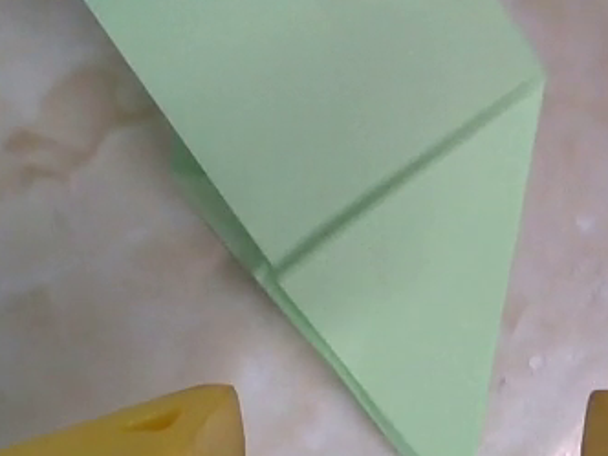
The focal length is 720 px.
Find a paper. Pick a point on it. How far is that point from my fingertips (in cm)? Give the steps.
Where the fingertips would meet: pixel (413, 424), depth ≈ 9.4 cm
Paper: pixel (343, 77), depth ≈ 20.3 cm
Ahead = object depth − fingertip depth = 20.3 − 9.4 = 10.9 cm
Right of the fingertips ≈ -1.9 cm
Down from the fingertips ≈ -5.8 cm
Straight-line distance = √(ahead² + right² + down²) = √(10.9² + (-1.9)² + (-5.8)²) = 12.5 cm
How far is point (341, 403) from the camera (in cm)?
21.9
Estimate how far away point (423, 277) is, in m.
0.210
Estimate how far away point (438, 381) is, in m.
0.214
